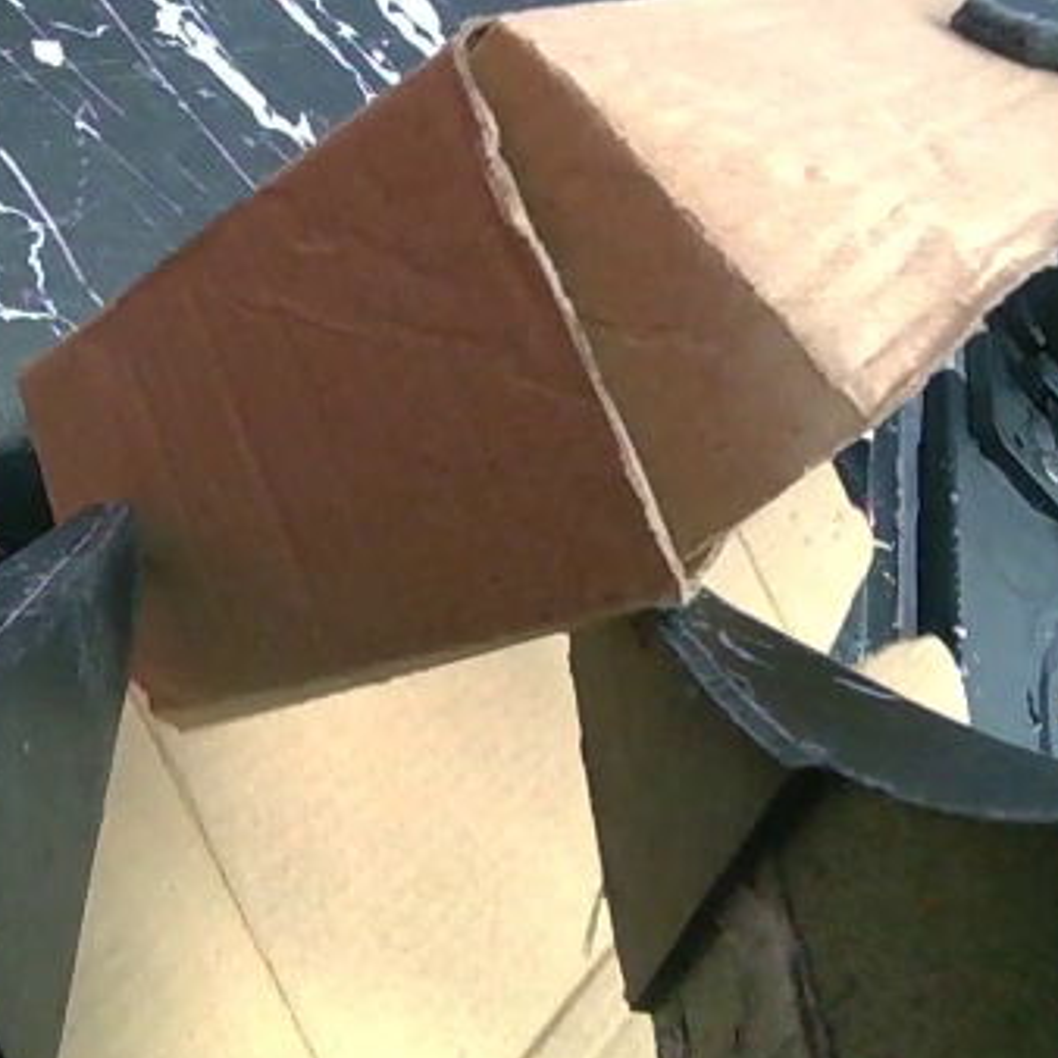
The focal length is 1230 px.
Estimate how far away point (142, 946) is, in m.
0.170
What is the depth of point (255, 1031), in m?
0.175
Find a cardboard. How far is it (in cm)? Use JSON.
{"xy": [455, 402], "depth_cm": 11.0}
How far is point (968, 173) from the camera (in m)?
0.119
